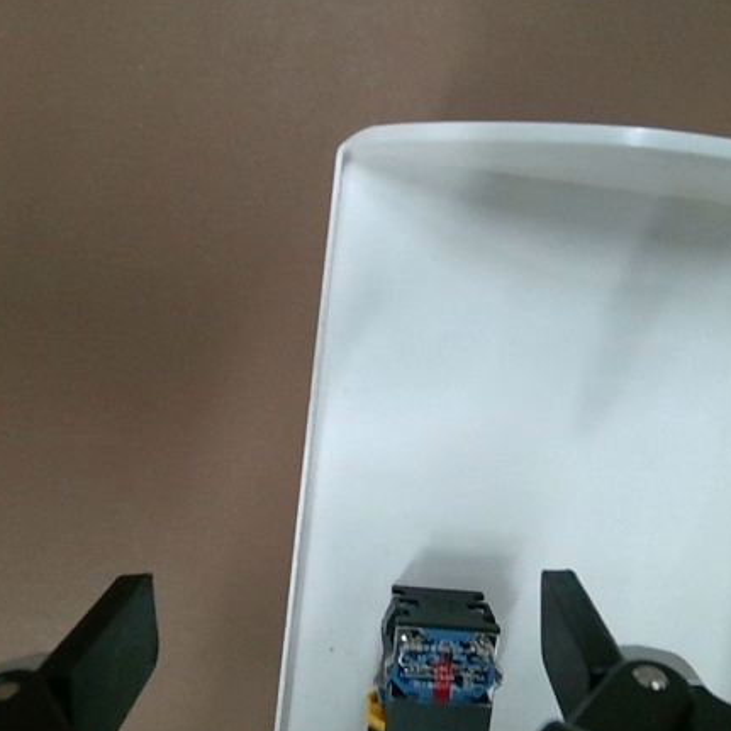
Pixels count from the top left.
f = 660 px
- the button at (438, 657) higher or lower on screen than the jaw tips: Lower.
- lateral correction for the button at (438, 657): Right.
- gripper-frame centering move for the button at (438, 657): Right: 2.6 centimeters and down: 4.4 centimeters.
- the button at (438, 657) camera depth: 20.7 centimeters.
